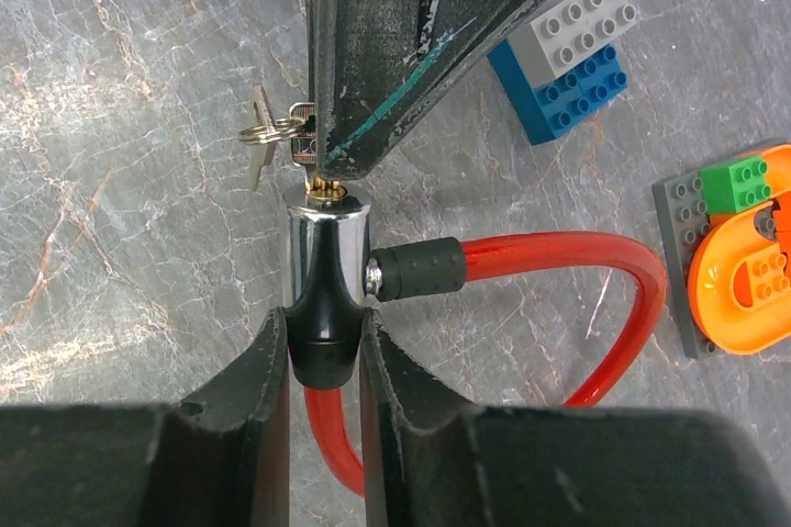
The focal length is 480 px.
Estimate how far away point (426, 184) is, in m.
0.265
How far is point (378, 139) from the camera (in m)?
0.114
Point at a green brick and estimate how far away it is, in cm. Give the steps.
Pixel: (735, 189)
Endpoints: (731, 159), (739, 211)
Size in pixels = √((739 − 731)² + (211 − 159)²) = 53 px
True size ≈ 3.4 cm
Distance = focal length × true size ÷ size in pixels = 480 × 3.4 ÷ 53 = 30.8 cm
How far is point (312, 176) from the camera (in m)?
0.124
